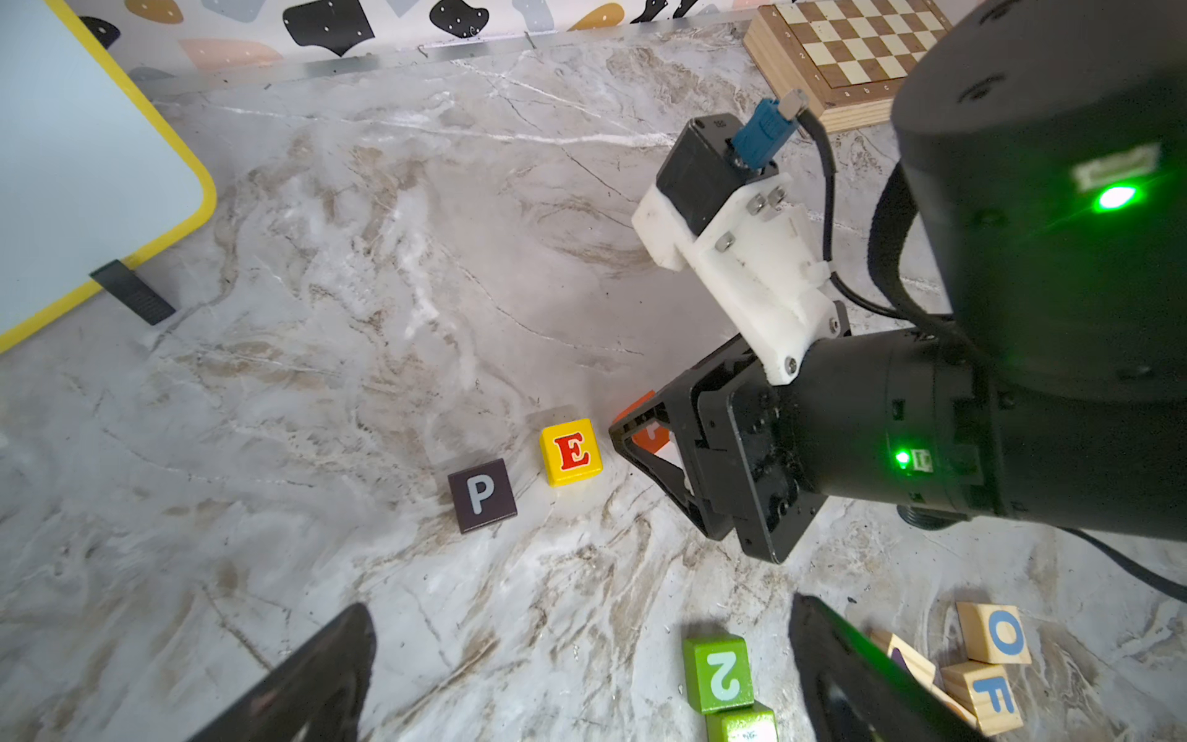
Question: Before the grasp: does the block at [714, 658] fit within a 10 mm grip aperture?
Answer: no

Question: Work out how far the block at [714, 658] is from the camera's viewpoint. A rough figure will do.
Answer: The depth is 214 mm.

